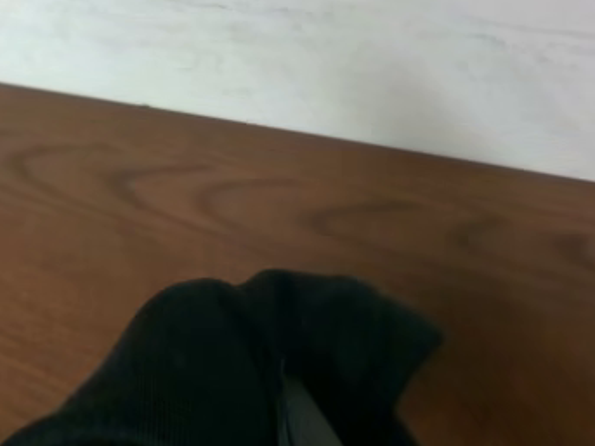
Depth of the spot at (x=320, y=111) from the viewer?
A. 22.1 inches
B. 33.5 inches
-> A
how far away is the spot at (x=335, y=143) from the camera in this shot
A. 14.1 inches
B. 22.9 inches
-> B
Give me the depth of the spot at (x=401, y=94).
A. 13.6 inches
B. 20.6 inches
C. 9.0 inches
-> B
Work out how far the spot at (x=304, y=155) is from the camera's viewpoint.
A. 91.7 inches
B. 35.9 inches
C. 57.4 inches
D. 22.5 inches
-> D
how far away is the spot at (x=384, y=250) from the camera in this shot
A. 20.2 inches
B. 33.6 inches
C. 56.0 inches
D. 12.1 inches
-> A
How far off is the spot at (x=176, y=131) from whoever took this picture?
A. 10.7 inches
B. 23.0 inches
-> B
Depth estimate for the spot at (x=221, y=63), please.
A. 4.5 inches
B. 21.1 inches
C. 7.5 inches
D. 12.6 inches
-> B
